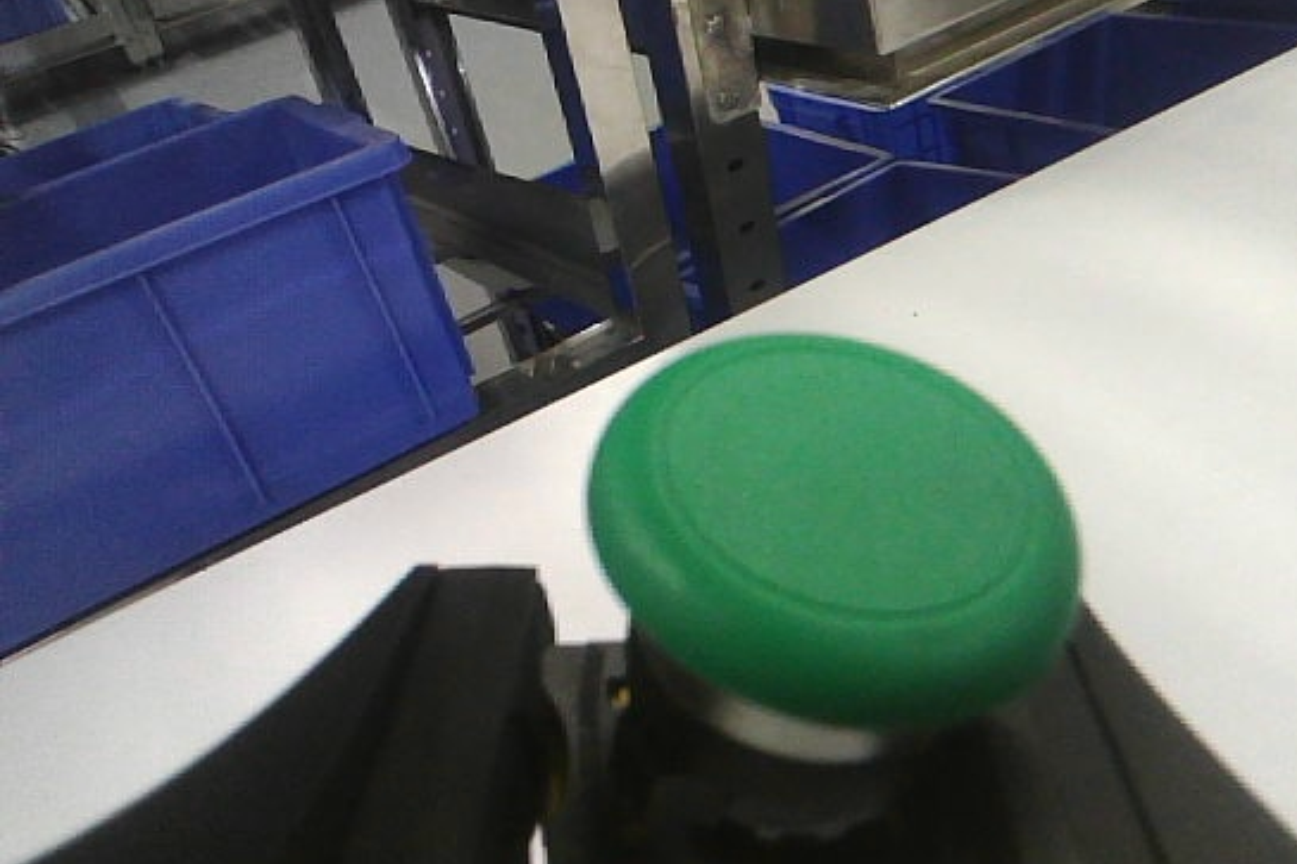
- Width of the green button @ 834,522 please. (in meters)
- 0.037 m.
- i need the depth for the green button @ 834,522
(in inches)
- 3.4 in.
